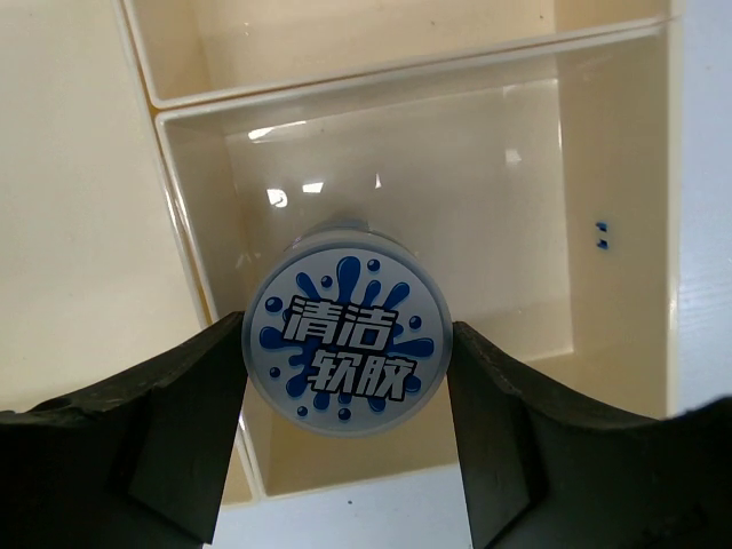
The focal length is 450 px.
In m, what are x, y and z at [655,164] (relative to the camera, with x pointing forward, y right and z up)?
(0.153, 0.100, 0.039)

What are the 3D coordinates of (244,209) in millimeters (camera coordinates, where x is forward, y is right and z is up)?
(215, -58, 33)

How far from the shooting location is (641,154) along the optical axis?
160 millimetres

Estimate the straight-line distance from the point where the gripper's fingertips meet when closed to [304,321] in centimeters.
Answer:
2.3

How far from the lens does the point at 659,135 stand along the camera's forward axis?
0.149 metres

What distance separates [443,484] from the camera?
0.264m

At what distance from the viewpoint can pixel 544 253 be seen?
22.7 centimetres

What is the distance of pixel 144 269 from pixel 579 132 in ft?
0.704

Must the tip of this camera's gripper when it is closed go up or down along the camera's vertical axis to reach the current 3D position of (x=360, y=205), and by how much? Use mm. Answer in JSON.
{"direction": "up", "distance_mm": 52}

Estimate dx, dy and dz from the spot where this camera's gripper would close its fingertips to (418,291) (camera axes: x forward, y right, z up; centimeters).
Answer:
(-2.0, 2.1, 1.3)

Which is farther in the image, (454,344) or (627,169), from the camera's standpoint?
(627,169)

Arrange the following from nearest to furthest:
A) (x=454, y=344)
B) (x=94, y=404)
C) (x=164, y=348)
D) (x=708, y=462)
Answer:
(x=708, y=462)
(x=94, y=404)
(x=454, y=344)
(x=164, y=348)

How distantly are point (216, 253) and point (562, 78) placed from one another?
16.9 centimetres

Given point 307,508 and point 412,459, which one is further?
point 307,508

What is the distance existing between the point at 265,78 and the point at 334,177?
0.175 ft

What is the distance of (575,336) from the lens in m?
0.237

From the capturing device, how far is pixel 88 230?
8.48 inches

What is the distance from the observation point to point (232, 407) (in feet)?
0.412

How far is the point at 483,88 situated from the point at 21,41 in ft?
0.670

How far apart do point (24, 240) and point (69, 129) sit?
0.194 ft

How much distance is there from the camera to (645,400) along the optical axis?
0.598ft

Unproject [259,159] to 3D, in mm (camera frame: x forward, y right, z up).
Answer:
(210, -50, 56)

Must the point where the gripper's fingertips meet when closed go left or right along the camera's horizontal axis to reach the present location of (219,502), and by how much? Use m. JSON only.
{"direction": "left", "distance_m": 0.032}

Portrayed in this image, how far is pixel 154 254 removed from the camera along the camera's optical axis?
22.0cm

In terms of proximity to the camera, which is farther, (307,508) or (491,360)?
(307,508)

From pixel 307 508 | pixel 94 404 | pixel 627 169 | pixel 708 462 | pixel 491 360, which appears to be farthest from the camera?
pixel 307 508

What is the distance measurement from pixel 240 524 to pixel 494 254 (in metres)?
0.215
